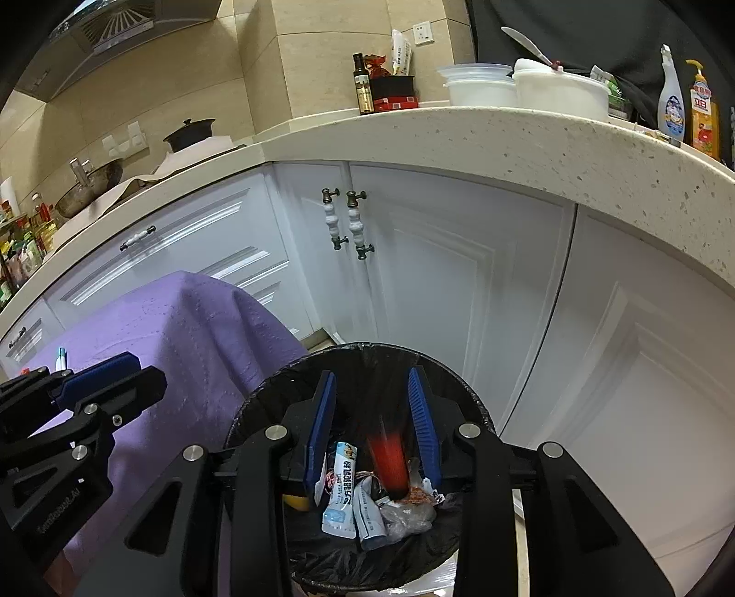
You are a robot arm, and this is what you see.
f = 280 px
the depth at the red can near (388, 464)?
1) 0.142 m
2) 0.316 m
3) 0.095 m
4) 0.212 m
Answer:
2
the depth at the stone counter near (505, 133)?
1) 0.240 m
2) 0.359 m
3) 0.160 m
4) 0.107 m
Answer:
3
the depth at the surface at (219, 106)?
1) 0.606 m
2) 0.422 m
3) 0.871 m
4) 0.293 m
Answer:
3
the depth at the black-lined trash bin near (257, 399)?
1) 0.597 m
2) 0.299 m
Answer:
2
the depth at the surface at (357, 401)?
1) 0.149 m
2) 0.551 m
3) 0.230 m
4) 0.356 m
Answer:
4
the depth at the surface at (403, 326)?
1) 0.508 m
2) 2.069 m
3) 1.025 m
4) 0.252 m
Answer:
1
